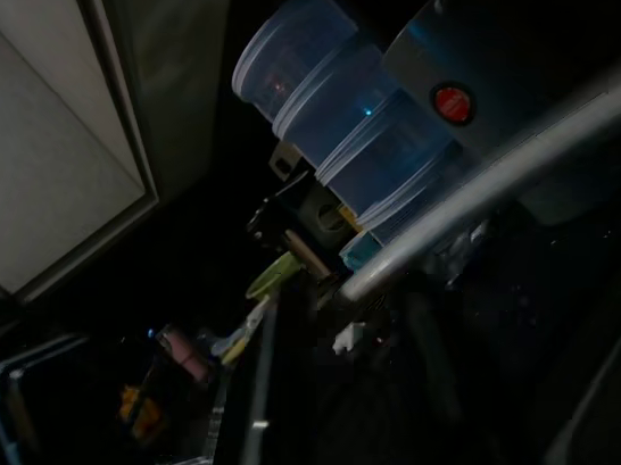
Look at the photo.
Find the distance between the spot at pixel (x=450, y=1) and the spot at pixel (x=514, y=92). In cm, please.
9.5 cm

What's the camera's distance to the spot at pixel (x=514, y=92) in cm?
38.9 cm

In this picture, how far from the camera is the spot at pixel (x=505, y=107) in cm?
39.5 cm

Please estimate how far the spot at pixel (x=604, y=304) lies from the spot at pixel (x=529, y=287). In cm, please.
7.0 cm

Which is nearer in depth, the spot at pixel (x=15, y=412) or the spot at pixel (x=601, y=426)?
the spot at pixel (x=15, y=412)

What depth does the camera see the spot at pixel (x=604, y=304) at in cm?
32.1 cm

